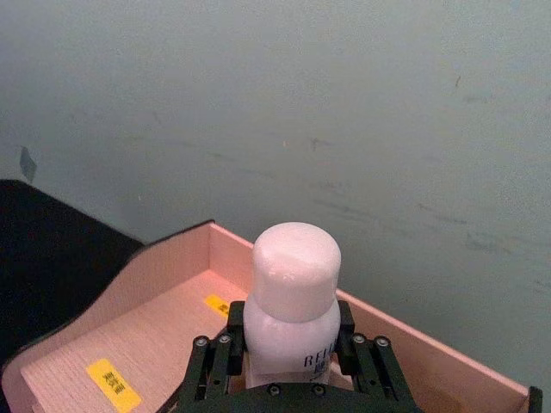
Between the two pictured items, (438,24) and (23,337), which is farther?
(23,337)

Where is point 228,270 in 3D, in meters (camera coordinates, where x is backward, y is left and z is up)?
(-0.336, 0.044, -0.063)

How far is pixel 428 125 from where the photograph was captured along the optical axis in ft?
0.886

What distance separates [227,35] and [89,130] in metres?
0.305

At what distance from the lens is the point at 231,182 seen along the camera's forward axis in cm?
40.3

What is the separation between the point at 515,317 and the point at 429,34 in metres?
0.240

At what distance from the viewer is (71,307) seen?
403 mm

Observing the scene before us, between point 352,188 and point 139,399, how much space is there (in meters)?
0.240

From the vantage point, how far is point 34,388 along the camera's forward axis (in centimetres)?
22.2

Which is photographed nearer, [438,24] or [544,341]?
[438,24]

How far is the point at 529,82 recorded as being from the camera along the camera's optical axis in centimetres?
22.8

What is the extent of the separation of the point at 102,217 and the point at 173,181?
0.218 metres

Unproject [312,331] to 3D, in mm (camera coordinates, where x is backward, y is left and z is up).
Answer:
(-131, -15, -48)

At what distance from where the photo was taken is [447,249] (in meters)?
0.294

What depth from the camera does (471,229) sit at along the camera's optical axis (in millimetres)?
278

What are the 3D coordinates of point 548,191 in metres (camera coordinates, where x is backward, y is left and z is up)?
(-0.243, -0.199, 0.011)

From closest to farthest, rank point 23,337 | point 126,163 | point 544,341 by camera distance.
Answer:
point 544,341 → point 23,337 → point 126,163

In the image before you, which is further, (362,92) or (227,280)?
(227,280)

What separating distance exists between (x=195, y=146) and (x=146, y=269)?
0.584 feet

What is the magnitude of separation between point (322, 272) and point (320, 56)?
0.237 metres

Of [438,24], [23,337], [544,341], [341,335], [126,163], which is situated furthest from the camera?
[126,163]

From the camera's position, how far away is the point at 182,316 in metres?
0.292

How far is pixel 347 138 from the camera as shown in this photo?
309 mm
